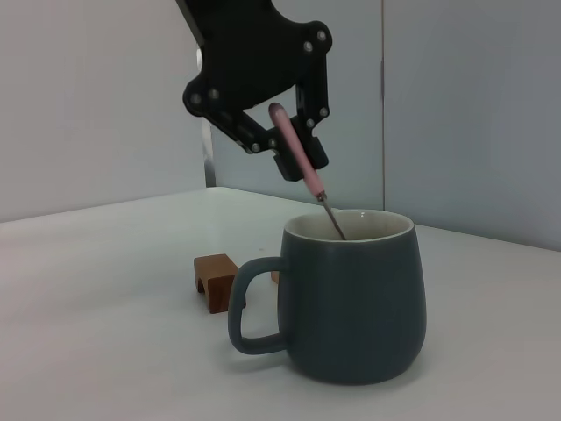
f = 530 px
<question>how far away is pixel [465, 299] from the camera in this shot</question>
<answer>426 mm</answer>
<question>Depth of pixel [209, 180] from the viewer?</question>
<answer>995 mm</answer>
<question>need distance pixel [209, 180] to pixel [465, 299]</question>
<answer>650 mm</answer>
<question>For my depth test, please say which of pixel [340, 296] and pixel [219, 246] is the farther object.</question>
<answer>Pixel [219, 246]</answer>
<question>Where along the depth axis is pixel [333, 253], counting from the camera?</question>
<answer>292 mm</answer>
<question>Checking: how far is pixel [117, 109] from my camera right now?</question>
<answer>851 mm</answer>
